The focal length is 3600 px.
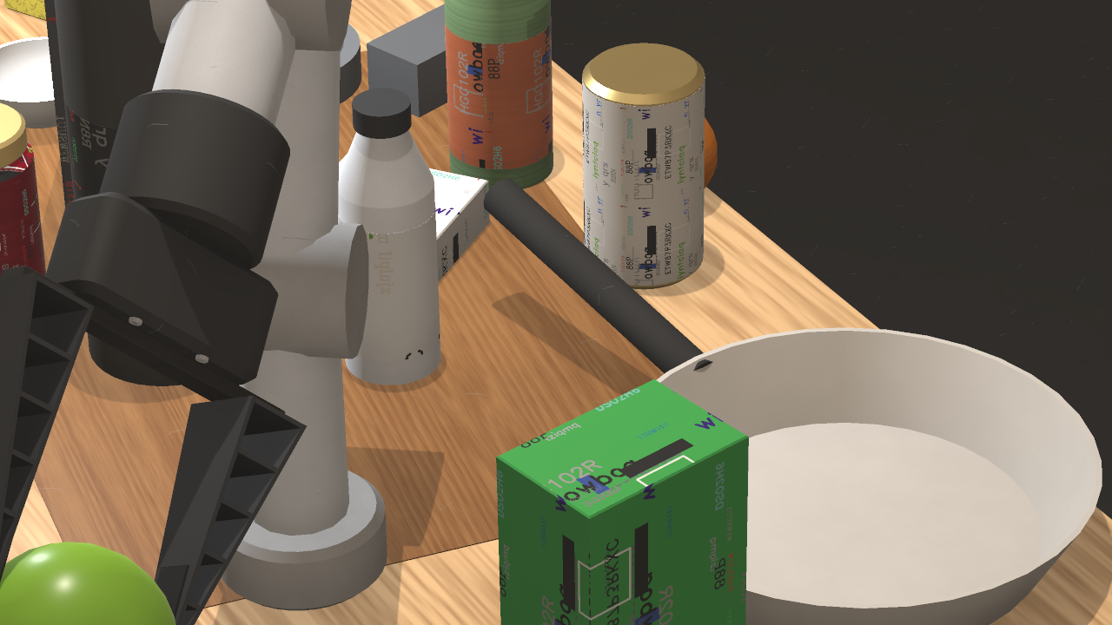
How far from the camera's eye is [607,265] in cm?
197.0

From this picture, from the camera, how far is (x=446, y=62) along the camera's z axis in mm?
2053

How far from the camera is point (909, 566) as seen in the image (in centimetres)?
174.9

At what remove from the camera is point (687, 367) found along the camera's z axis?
1.827 metres

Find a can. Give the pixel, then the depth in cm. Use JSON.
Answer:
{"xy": [645, 162], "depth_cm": 192.7}

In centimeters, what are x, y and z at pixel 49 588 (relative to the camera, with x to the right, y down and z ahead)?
(-17.8, 9.7, 126.1)

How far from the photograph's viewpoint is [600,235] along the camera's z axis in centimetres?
196.3

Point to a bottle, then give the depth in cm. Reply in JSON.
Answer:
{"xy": [395, 239], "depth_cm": 185.0}

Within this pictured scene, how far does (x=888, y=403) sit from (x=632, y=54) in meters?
0.247

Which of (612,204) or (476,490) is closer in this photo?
(476,490)

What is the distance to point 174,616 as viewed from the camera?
1.298 meters

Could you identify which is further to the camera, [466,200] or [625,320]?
[466,200]

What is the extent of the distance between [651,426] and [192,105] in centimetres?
31.9

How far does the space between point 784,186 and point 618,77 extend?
1574mm

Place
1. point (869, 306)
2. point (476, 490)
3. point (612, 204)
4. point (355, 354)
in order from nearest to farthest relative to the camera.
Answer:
point (355, 354) < point (476, 490) < point (612, 204) < point (869, 306)

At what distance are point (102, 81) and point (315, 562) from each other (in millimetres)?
277

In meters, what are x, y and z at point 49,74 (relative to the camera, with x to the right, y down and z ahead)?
(-0.305, -0.144, 2.171)

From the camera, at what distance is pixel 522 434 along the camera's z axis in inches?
73.10

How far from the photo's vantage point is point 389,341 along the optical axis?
6.177 ft
